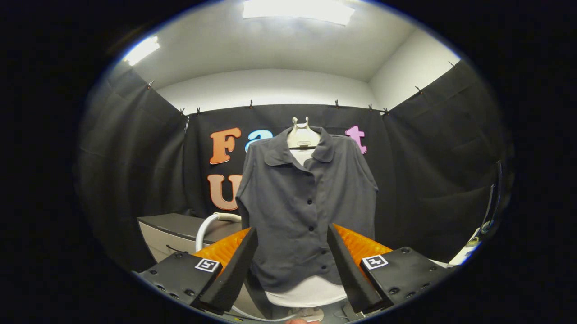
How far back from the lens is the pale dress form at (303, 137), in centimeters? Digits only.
54.4
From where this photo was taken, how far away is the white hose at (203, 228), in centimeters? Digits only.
42.5
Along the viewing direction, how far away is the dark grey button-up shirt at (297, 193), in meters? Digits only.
0.462
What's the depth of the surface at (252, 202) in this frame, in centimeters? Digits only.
43.4
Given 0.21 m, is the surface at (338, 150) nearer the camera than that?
nope
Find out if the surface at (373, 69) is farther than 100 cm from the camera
yep
